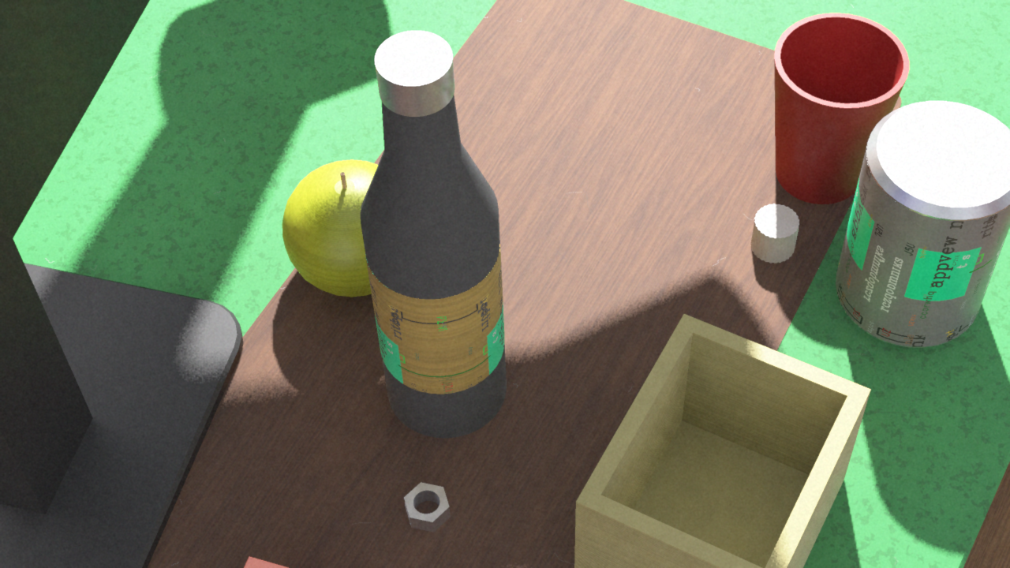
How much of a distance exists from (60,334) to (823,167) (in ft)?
1.329

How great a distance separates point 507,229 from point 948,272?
0.774 ft

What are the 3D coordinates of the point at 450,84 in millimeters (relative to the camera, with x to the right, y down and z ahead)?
(-21, -77, 603)

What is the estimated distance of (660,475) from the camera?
29.41 inches

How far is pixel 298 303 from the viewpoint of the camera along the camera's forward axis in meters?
0.818

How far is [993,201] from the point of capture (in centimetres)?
70.7

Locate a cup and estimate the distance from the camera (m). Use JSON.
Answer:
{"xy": [834, 74], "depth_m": 0.839}

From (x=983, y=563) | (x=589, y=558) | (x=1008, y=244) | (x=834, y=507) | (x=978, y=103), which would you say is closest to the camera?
(x=589, y=558)

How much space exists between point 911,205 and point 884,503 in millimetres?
143

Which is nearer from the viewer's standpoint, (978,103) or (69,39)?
(69,39)

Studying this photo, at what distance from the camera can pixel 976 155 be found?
723mm

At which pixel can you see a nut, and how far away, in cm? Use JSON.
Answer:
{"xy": [422, 496], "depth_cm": 74.1}

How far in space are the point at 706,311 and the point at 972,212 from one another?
0.156 meters

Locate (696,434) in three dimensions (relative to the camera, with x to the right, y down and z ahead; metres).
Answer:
(0.093, 0.073, 0.760)

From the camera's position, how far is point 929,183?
71.4 centimetres

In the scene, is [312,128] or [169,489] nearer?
[169,489]

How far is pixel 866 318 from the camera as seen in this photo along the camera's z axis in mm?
785

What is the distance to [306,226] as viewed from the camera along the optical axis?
0.777 meters

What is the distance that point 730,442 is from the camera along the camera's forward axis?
0.757 metres
